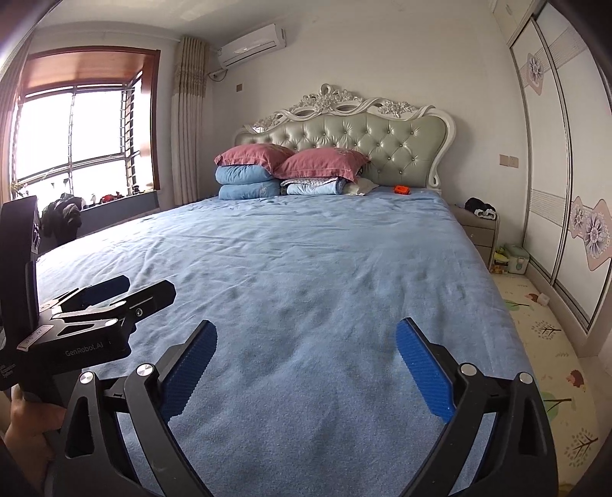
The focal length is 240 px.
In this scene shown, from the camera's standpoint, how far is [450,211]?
36.44 inches

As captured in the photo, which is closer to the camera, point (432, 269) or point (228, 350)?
point (228, 350)

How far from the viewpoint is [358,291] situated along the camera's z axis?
338mm

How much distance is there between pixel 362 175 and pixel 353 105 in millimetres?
639

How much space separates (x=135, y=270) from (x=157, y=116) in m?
2.198

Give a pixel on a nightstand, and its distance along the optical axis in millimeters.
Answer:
(480,228), 1297 millimeters

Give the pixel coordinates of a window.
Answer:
(77, 134)

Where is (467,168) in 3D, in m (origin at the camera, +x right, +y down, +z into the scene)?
(1.334, -0.731, 1.486)

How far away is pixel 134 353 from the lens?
0.208 metres

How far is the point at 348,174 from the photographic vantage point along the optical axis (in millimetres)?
1417

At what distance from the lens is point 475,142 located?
4.493ft

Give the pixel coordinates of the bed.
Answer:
(306, 260)

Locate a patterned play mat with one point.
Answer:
(543, 344)

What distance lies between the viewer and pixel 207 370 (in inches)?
7.78

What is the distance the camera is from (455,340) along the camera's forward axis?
0.218 metres

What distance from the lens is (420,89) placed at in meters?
1.403

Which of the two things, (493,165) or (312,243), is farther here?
(493,165)

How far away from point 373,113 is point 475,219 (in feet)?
3.763

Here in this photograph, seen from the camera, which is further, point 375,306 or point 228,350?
point 375,306

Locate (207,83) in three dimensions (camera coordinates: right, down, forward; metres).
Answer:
(-1.170, -2.095, 2.089)

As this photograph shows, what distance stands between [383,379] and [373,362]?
23mm
